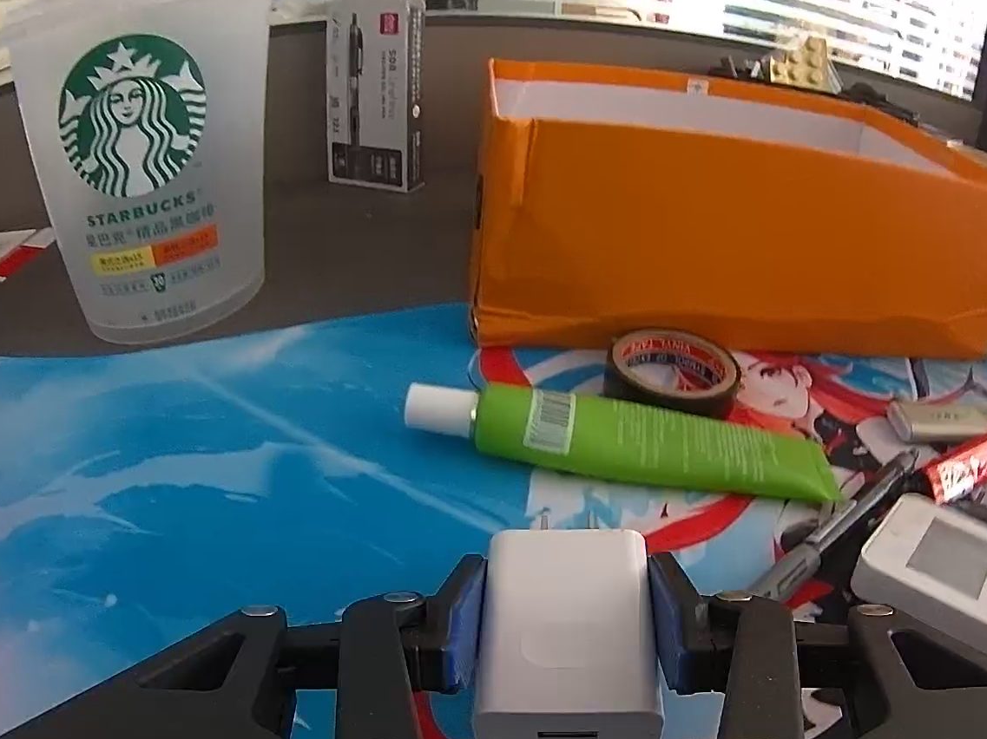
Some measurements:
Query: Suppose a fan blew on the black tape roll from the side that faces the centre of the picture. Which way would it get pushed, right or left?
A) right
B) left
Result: A
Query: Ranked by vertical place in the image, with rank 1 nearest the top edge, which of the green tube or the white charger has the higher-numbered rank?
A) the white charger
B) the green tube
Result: A
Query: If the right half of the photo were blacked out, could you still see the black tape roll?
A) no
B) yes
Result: A
